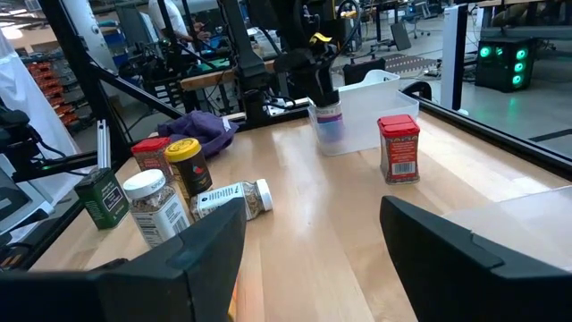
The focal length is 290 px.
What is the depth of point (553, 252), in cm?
27.5
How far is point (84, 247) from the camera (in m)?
0.431
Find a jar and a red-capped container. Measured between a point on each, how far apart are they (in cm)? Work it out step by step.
Jar: at (155, 205), depth ≈ 33.6 cm
Red-capped container: at (399, 130), depth ≈ 38.3 cm
Difference across the image ≈ 31.8 cm
Depth difference = 38.3 - 33.6 = 4.7 cm
Total distance = √(difference across the image² + depth difference²) = √(31.8² + 4.7²) = 32.1 cm
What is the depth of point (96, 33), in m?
3.791
